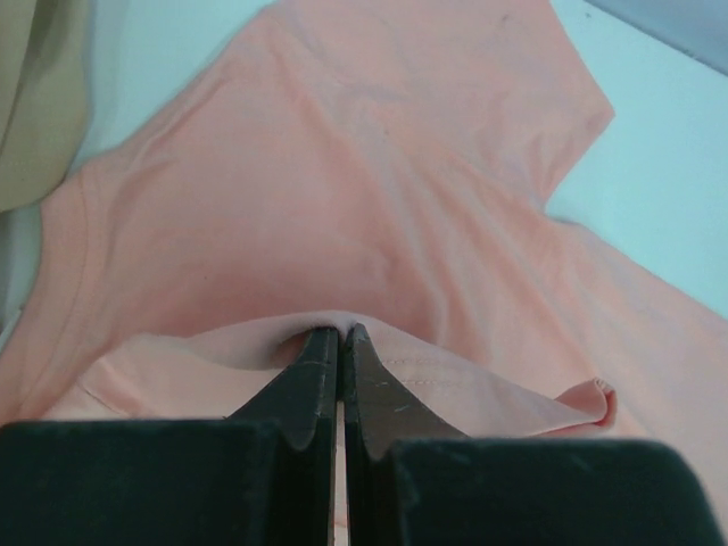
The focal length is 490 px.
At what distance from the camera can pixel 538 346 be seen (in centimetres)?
32.6

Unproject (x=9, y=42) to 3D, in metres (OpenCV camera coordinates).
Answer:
(-0.141, -0.092, 0.186)

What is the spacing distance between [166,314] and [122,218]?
5.2cm

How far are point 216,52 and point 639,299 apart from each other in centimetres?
32.7

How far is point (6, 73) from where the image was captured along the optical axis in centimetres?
18.6

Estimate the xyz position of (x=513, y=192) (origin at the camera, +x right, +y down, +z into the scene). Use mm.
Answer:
(97, -52, 325)

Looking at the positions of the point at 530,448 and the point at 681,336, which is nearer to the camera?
the point at 530,448

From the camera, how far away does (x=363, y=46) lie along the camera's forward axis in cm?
29.1

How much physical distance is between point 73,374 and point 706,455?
1.421 feet

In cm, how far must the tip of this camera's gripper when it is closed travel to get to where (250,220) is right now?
13.1

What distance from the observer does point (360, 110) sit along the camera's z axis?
0.943 ft

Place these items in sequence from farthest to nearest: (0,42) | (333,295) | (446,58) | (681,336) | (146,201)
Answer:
1. (681,336)
2. (446,58)
3. (333,295)
4. (146,201)
5. (0,42)

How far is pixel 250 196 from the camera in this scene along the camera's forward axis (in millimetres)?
260

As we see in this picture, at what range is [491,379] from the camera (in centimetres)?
19.2

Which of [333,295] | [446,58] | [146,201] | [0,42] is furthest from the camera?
[446,58]

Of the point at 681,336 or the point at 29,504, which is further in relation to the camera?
the point at 681,336

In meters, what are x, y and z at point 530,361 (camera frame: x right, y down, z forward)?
(0.107, 0.057, 0.322)

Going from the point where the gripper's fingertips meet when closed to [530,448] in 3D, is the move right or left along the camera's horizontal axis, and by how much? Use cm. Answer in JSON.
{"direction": "right", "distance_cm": 1.9}

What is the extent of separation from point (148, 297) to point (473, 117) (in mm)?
224

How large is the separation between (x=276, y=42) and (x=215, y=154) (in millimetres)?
74

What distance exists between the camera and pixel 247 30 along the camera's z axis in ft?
0.870

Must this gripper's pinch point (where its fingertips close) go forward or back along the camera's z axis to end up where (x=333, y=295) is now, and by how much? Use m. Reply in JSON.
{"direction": "forward", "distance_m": 0.125}

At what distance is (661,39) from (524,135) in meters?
0.183

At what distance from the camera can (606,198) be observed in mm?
358

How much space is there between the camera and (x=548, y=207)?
13.27 inches

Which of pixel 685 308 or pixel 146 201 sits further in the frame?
pixel 685 308

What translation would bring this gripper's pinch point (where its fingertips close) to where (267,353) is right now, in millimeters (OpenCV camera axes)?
(-26, 8, 19)
